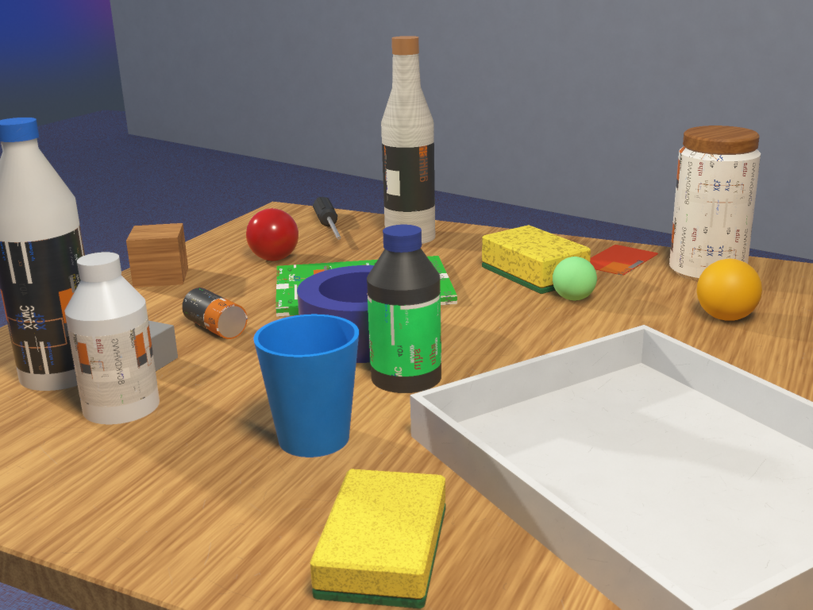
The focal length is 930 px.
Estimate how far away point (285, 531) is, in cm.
57.5
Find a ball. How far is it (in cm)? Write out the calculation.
Location: (574, 278)
Opposite edges: (552, 278), (596, 278)
Size in the image = 596 - 552 = 44 px
Physical size ≈ 4.1 cm
Distance = focal length · physical size / size in the image = 930 · 4.1 / 44 = 86.7 cm
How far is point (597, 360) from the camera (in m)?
0.747
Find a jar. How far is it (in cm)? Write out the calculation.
Location: (714, 198)
Opposite edges: (675, 200), (753, 207)
Size in the image = √((753 - 675)² + (207 - 200)²) = 78 px
Physical size ≈ 7.5 cm
Distance = focal length · physical size / size in the image = 930 · 7.5 / 78 = 89.4 cm
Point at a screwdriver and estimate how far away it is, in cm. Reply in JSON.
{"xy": [326, 214], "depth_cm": 115.1}
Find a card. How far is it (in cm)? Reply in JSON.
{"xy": [620, 259], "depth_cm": 102.1}
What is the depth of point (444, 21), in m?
4.197
